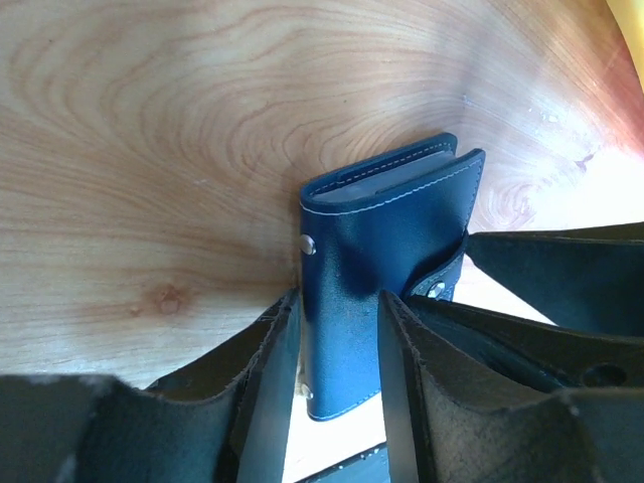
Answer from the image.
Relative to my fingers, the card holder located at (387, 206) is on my right.
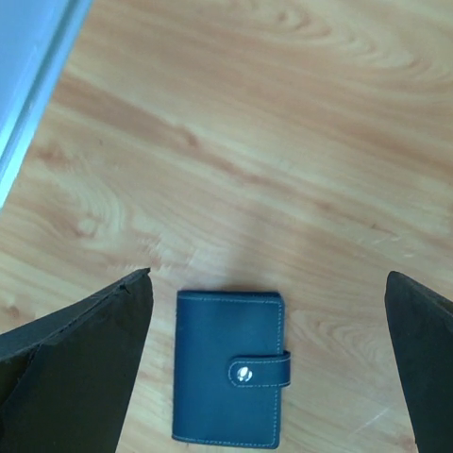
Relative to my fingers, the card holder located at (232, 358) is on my left.
